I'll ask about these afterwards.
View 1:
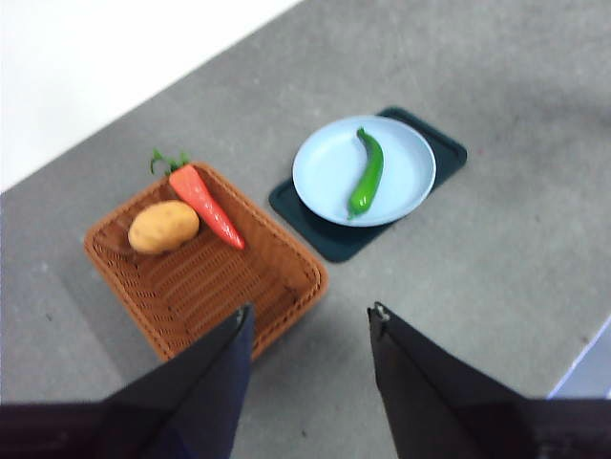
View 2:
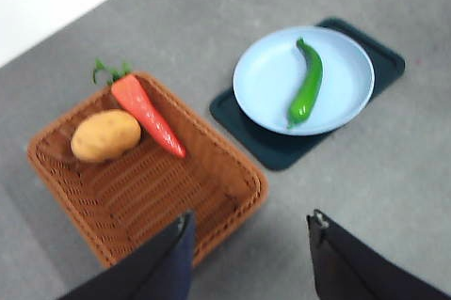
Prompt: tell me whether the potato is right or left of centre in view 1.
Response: left

